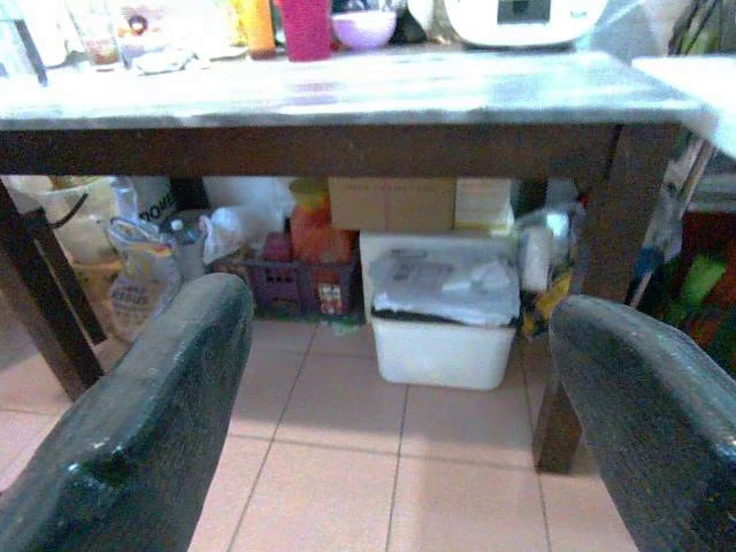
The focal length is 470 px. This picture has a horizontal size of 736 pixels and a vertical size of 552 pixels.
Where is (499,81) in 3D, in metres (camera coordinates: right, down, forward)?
(0.174, -0.264, 0.645)

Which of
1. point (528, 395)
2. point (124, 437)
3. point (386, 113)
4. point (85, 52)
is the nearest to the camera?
point (124, 437)

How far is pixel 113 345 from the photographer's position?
1277 mm

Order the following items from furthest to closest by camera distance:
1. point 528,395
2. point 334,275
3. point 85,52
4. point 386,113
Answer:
point 334,275 → point 528,395 → point 85,52 → point 386,113

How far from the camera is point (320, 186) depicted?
1.19 meters

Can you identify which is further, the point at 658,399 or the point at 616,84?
the point at 616,84

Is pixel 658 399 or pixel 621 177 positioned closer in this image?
pixel 658 399

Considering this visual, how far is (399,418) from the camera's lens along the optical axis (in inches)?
40.73

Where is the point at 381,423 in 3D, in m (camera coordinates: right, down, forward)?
(0.017, 0.330, 1.027)

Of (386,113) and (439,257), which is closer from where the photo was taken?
(386,113)

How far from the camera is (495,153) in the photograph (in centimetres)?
56.7

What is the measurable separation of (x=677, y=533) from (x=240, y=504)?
97.7cm

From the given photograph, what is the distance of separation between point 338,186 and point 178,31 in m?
0.52

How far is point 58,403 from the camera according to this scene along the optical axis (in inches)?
44.09

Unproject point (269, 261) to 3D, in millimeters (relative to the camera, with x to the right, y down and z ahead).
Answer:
(-276, -31, 1250)

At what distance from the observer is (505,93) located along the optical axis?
57.6cm

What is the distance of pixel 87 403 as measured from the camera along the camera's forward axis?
0.06 metres

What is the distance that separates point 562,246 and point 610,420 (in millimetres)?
1048

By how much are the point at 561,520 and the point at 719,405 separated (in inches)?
36.83

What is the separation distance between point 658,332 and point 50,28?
4.920 feet

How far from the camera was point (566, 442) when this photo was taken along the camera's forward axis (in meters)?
0.86

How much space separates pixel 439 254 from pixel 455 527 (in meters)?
0.56

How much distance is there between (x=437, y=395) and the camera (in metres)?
1.08
